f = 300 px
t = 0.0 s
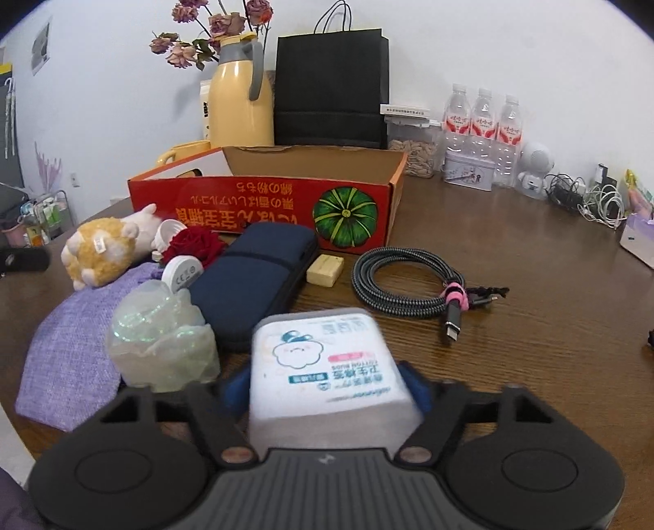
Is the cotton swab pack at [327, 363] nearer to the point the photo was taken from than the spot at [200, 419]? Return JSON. {"value": false}
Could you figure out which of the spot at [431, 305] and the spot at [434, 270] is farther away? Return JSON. {"value": "spot at [434, 270]"}
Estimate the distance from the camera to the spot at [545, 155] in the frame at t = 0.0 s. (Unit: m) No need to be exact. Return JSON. {"value_m": 0.50}
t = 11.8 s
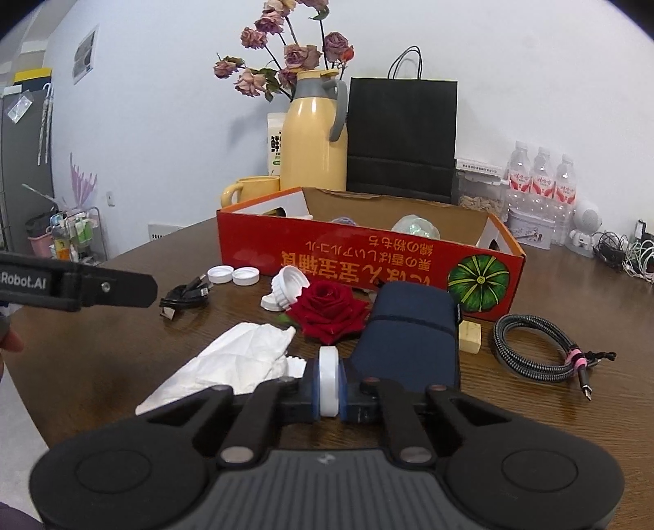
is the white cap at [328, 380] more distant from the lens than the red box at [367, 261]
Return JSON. {"value": false}
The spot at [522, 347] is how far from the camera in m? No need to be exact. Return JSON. {"value_m": 0.23}
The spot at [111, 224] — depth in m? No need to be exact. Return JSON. {"value_m": 1.36}
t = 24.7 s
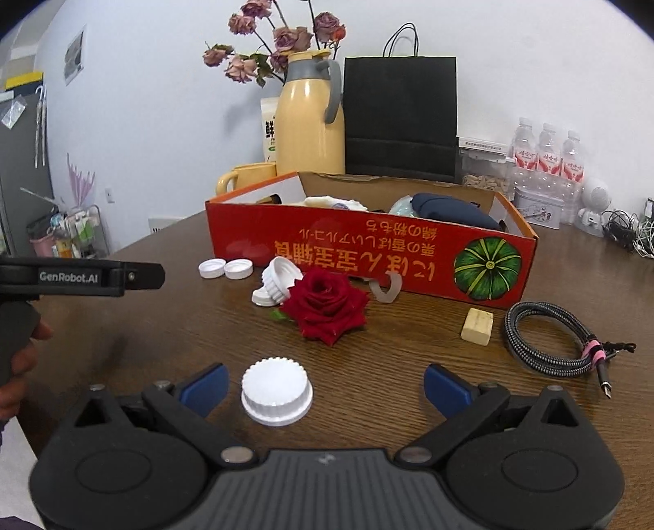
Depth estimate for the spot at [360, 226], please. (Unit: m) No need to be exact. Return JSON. {"value_m": 0.25}
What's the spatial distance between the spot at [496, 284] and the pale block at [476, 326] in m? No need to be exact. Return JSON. {"value_m": 0.05}
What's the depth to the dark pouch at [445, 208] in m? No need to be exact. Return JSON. {"value_m": 0.25}
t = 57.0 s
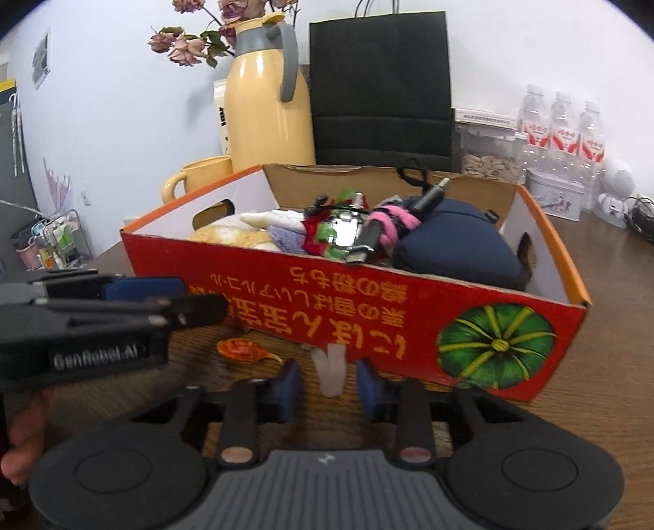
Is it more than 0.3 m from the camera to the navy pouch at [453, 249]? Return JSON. {"value": false}
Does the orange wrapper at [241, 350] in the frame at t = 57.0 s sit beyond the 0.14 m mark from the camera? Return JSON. {"value": true}
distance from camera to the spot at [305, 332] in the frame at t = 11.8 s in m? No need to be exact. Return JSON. {"value_m": 0.23}
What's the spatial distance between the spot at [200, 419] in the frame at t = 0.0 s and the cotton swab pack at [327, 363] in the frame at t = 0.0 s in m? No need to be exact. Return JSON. {"value_m": 0.05}
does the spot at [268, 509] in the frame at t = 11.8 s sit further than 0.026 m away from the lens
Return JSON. {"value": true}
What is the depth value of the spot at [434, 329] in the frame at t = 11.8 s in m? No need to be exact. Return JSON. {"value_m": 0.21}
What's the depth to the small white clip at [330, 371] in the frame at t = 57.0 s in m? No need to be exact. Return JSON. {"value_m": 0.17}
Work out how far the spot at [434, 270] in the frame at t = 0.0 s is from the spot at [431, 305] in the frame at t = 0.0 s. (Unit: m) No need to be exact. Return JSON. {"value_m": 0.07}
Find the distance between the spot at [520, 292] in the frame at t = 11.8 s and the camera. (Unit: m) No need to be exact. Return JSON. {"value_m": 0.33}
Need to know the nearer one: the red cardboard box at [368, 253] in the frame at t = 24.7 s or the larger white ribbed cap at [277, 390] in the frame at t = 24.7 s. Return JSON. {"value": "larger white ribbed cap"}
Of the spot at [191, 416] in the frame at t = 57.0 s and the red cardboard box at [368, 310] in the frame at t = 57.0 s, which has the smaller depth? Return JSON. {"value": "spot at [191, 416] in the frame at t = 57.0 s"}
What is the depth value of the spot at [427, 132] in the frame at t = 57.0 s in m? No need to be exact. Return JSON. {"value_m": 0.43}
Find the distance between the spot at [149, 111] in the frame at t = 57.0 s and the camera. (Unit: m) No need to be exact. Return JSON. {"value_m": 0.74}
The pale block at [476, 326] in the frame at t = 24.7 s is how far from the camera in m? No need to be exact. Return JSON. {"value_m": 0.20}
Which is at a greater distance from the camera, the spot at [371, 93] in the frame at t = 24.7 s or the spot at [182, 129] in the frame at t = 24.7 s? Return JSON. {"value": "spot at [182, 129] in the frame at t = 24.7 s"}
